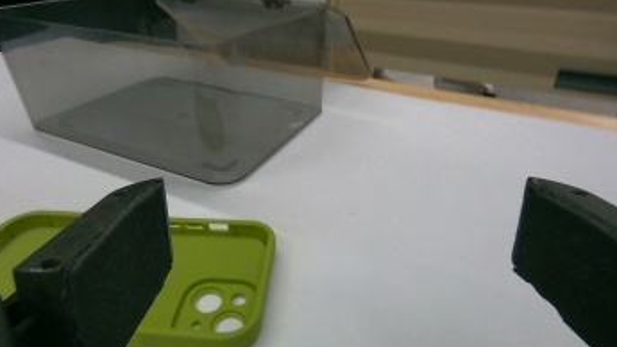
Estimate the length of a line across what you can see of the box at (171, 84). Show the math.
Real size ≈ 25.3 cm
Edges: (13, 75), (320, 94)
Size in pixels = √((320 - 13)² + (94 - 75)²) = 308 px
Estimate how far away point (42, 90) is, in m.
0.306
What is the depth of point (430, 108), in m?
0.393
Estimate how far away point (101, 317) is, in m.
0.067
